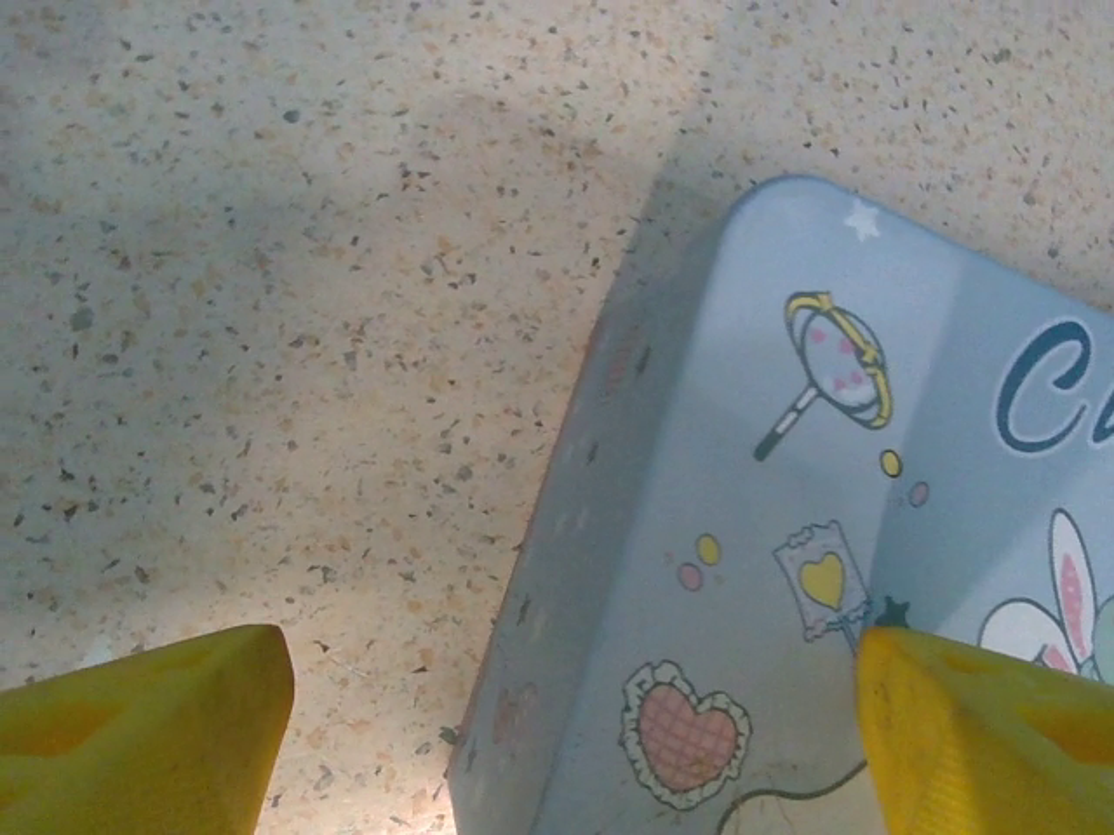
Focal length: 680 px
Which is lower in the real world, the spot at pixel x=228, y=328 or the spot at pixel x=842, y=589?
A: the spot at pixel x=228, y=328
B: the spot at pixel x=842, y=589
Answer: A
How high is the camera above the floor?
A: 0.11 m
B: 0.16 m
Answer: B
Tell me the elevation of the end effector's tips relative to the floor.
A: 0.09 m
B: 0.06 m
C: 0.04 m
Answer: B
